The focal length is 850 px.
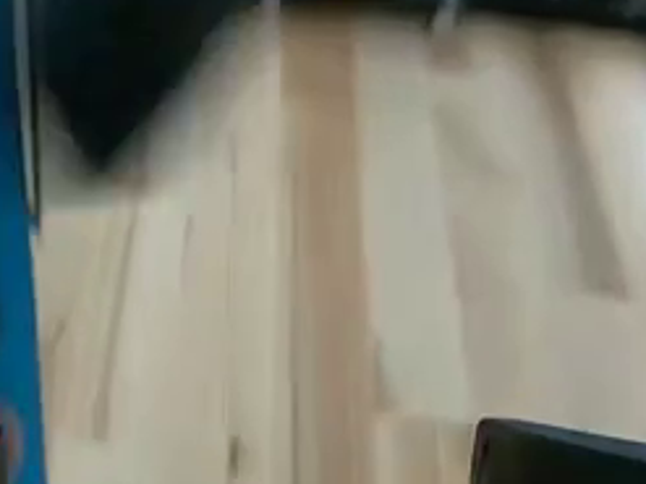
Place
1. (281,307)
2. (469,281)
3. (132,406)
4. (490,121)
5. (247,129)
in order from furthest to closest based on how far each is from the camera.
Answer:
1. (490,121)
2. (247,129)
3. (469,281)
4. (281,307)
5. (132,406)

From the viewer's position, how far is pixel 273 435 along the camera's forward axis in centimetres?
35.4

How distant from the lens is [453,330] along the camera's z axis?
0.41 meters

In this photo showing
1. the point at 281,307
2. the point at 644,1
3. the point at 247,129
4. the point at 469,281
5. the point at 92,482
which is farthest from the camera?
the point at 644,1

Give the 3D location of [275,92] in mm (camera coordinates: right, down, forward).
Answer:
(-29, -84, 497)

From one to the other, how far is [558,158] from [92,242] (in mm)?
270

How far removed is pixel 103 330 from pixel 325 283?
0.362ft

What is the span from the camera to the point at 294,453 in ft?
1.15

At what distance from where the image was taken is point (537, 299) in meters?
0.44

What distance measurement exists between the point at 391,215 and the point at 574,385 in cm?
12.1

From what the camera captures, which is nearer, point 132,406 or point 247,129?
point 132,406

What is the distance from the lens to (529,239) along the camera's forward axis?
467mm

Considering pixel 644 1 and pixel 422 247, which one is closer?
pixel 422 247

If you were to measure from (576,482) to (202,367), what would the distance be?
289mm

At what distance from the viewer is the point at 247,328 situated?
386 mm

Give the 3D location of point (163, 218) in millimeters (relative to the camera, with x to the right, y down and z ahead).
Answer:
(-80, -12, 417)

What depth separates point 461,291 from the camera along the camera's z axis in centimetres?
43.3

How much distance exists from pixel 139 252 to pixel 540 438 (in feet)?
1.06

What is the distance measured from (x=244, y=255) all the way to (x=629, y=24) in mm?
335

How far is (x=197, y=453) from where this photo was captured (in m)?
0.34

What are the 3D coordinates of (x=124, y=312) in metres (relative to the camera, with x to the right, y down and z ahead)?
(-0.091, 0.032, 0.375)

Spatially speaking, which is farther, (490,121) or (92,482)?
(490,121)

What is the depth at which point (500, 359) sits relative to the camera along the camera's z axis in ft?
1.35
